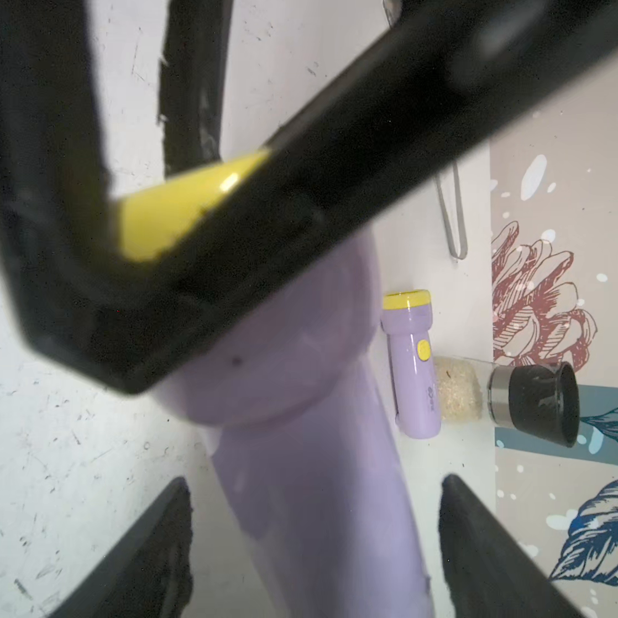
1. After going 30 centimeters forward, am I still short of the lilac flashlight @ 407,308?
No.
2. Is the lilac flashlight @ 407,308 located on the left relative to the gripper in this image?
No.
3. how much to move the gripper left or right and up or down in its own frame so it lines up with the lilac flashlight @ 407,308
Right: 7.3 centimeters; down: 6.9 centimeters.
